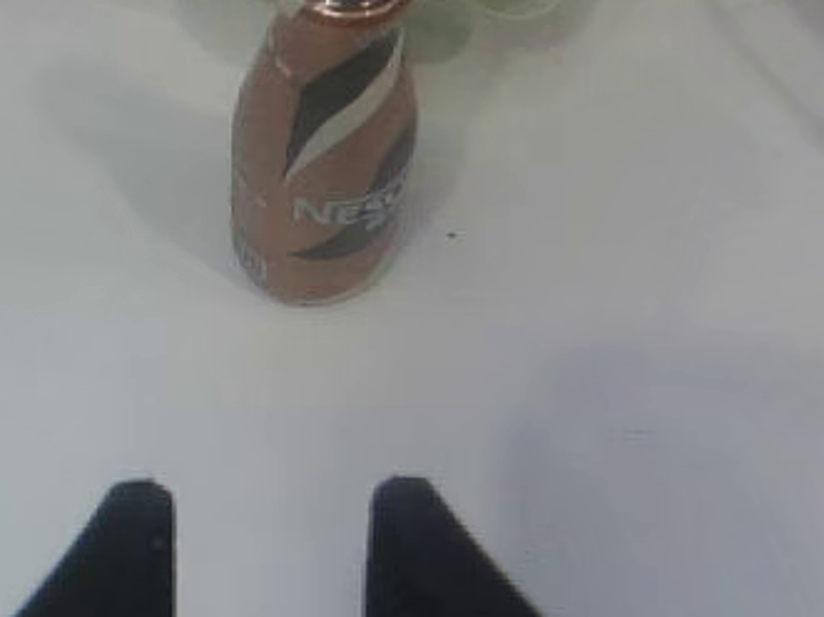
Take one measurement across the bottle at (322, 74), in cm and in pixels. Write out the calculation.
Real size ≈ 4.7 cm
Endpoints: (258, 62), (414, 93)
Apparent size = √((414 - 258)² + (93 - 62)²) = 159 px
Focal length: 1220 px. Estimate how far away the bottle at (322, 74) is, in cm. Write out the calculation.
Depth = focal length × real size / apparent size = 1220 × 4.7 / 159 = 36.1 cm
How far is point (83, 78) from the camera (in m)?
0.482
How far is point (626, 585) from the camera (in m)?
0.376
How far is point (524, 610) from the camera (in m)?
0.093
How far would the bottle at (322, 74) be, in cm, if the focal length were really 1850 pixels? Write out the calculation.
Depth = focal length × real size / apparent size = 1850 × 4.7 / 159 = 54.7 cm
